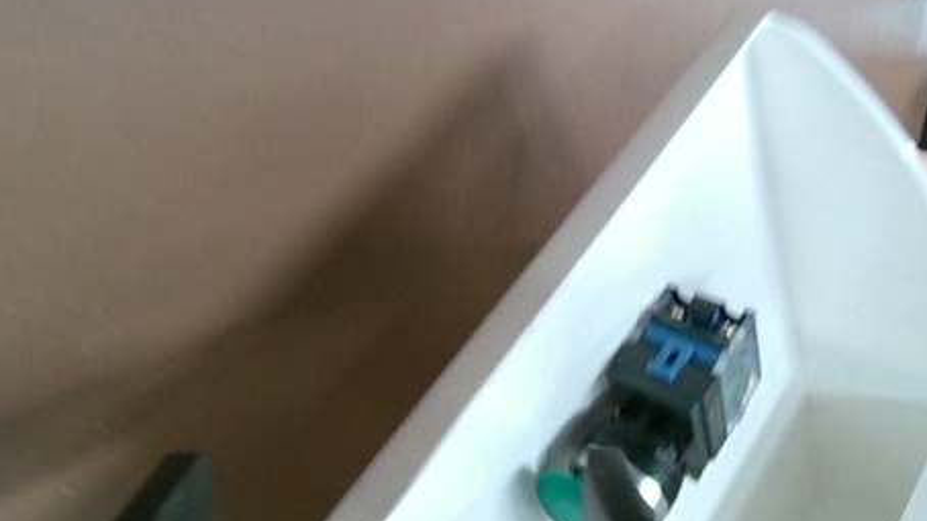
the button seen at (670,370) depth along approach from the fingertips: 65 millimetres
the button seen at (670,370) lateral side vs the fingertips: right
